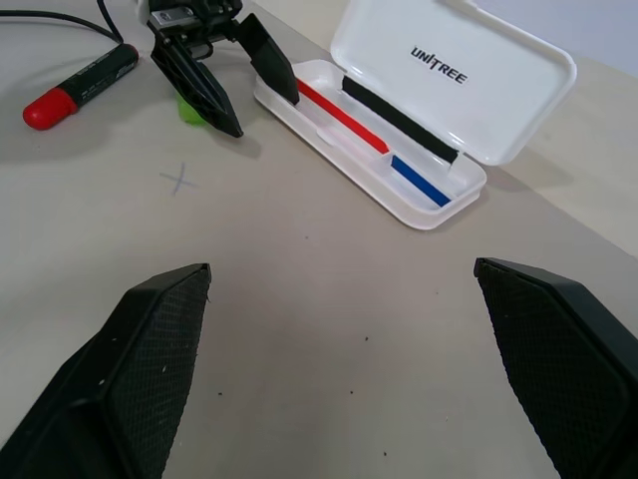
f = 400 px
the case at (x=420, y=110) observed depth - 34.4 cm
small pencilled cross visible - YES
